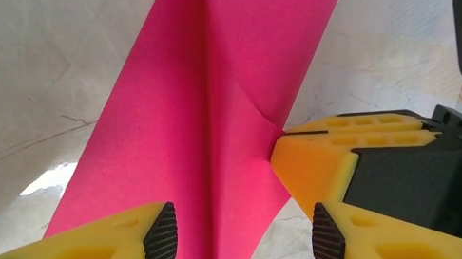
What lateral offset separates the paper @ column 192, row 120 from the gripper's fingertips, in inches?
0.7 inches left.
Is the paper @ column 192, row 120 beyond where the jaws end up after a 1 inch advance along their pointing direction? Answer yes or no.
Yes.
